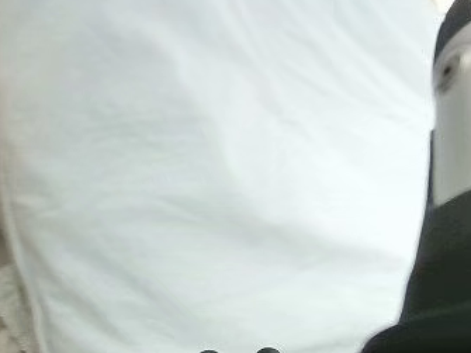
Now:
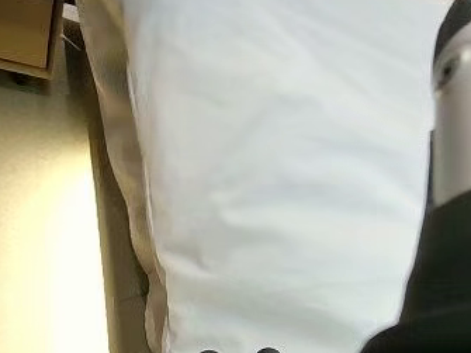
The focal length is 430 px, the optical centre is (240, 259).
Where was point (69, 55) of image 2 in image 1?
out of view
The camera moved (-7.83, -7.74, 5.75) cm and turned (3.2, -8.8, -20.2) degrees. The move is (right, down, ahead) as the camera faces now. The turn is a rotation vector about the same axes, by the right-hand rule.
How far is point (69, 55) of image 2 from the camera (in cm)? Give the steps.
In image 1: out of view, so can't triangulate
Estimated depth: about 77.7 cm
